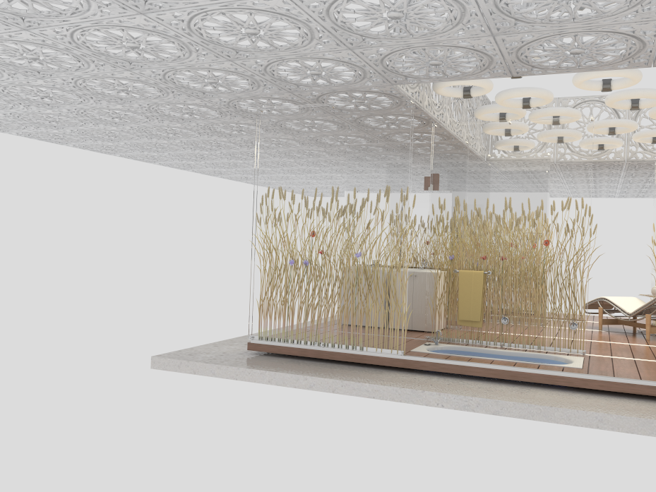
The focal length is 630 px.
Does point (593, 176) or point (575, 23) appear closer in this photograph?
point (575, 23)

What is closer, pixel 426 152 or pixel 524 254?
pixel 524 254

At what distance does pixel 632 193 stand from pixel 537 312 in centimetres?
1127

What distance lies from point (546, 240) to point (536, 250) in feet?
0.52

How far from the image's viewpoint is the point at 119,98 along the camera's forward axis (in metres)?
7.67

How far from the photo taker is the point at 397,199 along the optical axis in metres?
6.37

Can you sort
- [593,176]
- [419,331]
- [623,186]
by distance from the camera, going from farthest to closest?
[623,186] > [593,176] > [419,331]

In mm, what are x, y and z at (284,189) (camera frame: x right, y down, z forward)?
(-473, -621, 6886)

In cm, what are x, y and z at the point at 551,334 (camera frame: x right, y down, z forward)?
(249, 98, 693)

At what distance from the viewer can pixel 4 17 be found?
501 centimetres

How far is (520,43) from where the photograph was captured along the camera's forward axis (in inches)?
200

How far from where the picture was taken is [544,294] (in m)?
6.97

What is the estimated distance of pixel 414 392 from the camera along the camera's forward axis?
18.3 ft

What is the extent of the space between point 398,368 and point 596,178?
9178mm

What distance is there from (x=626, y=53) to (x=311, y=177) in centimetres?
321

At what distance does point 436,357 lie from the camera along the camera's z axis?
20.7ft

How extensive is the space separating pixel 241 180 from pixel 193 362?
10984 mm

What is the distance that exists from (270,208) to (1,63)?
3.05m

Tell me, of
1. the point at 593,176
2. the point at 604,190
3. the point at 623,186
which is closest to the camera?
the point at 593,176

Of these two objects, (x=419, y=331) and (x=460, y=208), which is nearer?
(x=460, y=208)

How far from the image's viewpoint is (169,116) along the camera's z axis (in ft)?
28.3

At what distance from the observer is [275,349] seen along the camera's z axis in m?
6.92

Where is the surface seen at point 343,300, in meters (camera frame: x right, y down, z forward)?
(0.16, 0.57, 6.59)
